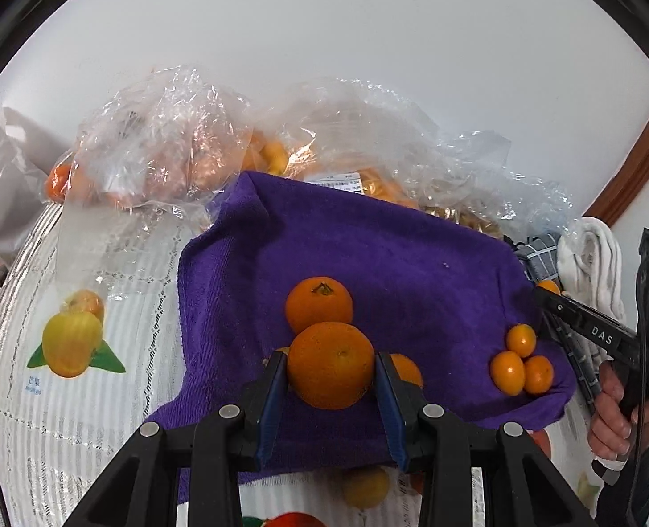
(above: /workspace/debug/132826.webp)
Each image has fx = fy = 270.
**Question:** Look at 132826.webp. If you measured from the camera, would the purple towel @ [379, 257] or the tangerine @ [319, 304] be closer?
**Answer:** the tangerine

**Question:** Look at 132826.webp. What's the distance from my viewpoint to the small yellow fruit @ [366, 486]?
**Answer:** about 4.1 inches

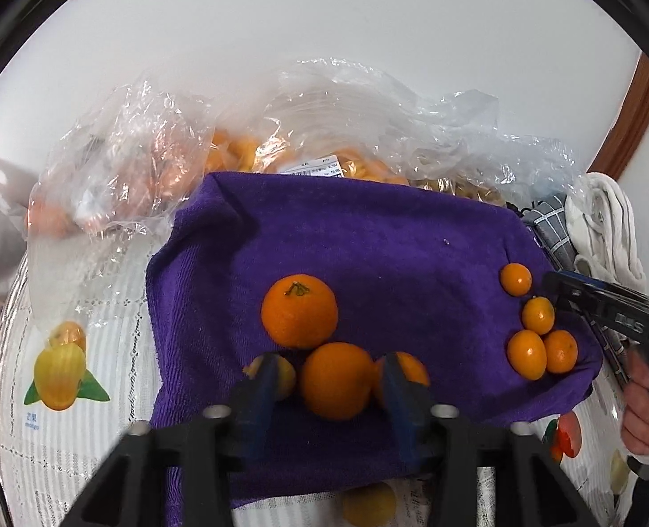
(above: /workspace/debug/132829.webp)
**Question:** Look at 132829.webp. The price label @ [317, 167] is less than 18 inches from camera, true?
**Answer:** yes

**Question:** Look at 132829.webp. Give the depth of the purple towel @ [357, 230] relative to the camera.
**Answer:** about 9.1 inches

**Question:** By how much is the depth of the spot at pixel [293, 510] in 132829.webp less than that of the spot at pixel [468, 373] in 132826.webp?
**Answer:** 3.8 inches

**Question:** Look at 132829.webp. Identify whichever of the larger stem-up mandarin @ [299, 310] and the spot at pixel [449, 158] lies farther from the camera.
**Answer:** the spot at pixel [449, 158]

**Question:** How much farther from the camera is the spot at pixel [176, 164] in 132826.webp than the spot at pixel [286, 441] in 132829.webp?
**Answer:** 3.0 inches

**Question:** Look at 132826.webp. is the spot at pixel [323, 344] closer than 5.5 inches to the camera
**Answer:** yes

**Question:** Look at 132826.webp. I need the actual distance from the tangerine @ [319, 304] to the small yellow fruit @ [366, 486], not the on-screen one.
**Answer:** about 4.2 inches

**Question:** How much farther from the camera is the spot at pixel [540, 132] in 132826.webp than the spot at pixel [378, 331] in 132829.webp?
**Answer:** 5.1 inches

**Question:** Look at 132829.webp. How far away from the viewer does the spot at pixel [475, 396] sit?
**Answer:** about 5.9 inches

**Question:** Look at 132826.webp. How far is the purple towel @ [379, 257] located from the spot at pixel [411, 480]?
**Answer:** about 7.4 inches

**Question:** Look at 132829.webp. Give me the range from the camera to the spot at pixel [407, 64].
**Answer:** about 9.7 inches

